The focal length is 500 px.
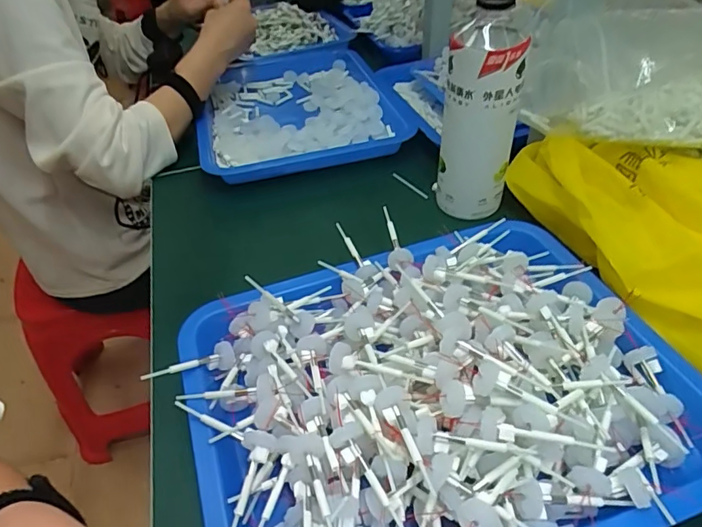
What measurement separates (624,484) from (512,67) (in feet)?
1.047

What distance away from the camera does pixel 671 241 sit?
0.387 meters

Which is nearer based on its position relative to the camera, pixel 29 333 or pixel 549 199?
pixel 549 199

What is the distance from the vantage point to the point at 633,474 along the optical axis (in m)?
0.292

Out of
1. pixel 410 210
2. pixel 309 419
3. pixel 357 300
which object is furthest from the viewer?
pixel 410 210

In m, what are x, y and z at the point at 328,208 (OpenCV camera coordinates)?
(-0.028, -0.065, 0.597)

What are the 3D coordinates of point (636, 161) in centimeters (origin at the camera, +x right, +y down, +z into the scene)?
(23.9, -8.5, 43.3)

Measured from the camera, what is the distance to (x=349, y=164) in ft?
2.029

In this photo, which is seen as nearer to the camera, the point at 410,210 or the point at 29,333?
the point at 410,210

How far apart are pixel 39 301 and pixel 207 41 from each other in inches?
21.63

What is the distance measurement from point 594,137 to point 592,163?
0.084 ft

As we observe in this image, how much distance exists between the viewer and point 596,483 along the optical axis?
0.286 m

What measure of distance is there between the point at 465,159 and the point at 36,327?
2.693ft

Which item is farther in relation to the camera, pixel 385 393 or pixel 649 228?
pixel 649 228

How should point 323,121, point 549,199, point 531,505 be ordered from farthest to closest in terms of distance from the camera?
point 323,121
point 549,199
point 531,505

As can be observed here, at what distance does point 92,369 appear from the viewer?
136.7 cm

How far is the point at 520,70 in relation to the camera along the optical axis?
0.433 metres

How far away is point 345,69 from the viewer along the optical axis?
2.635 feet

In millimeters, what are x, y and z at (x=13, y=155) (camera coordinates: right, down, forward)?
(-434, -139, 632)

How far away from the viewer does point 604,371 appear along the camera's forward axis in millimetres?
312

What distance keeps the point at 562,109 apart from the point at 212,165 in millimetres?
375

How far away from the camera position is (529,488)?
275mm

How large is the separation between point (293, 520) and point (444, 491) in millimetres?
90
